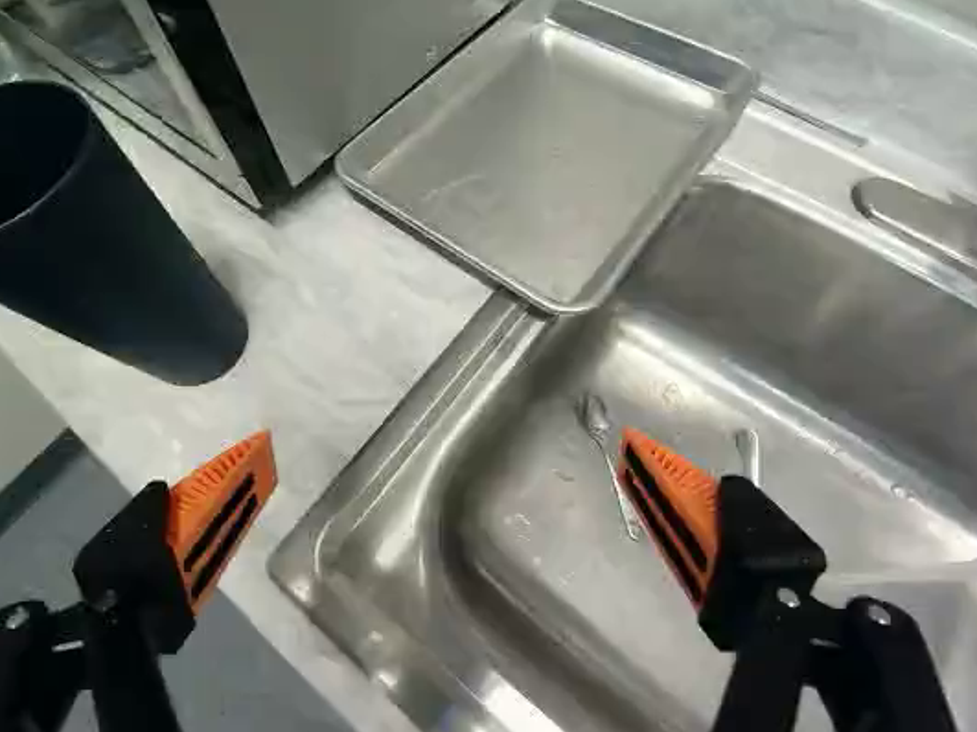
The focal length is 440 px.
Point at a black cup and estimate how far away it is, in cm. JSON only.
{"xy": [11, 194], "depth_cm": 20.7}
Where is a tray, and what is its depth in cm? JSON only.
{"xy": [543, 151], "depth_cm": 37.7}
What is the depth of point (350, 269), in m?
0.332
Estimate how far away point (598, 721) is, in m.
0.266
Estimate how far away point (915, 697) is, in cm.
8.0
